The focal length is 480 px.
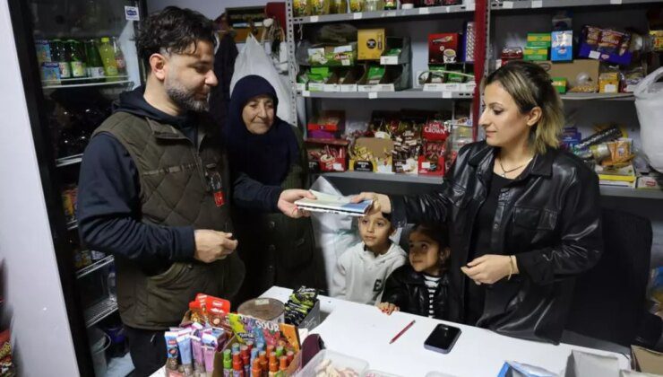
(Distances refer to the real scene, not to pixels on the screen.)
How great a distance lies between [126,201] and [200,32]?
632 mm

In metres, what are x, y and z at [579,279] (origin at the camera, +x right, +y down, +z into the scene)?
(1.15, 0.42, 2.22)

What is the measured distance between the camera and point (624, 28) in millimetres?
2516

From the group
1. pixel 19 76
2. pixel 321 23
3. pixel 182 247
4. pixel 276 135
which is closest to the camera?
pixel 182 247

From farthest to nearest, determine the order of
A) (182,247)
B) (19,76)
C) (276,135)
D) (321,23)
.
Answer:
(321,23)
(276,135)
(19,76)
(182,247)

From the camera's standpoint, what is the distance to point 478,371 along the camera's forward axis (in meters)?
1.42

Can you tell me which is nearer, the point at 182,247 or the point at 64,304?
the point at 182,247

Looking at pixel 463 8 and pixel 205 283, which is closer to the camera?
pixel 205 283

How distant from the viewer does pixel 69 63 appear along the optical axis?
8.46 ft

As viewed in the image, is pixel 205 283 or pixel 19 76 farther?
pixel 19 76

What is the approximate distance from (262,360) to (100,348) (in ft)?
6.79

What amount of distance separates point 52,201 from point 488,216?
6.57ft

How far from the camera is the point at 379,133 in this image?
297 cm

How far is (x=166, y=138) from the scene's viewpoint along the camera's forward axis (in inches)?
65.2

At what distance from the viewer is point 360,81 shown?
113 inches

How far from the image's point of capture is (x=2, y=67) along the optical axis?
2.15 meters

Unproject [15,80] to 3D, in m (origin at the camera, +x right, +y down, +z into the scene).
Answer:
(-1.40, -0.48, 2.13)

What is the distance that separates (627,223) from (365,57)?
1.61 meters

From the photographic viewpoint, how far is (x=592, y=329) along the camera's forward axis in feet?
7.28

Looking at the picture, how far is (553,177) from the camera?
1741 mm

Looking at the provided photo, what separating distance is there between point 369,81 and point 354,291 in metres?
1.23

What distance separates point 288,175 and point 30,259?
4.53 ft

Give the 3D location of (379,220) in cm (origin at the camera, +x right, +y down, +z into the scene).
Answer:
(24, 16, 237)
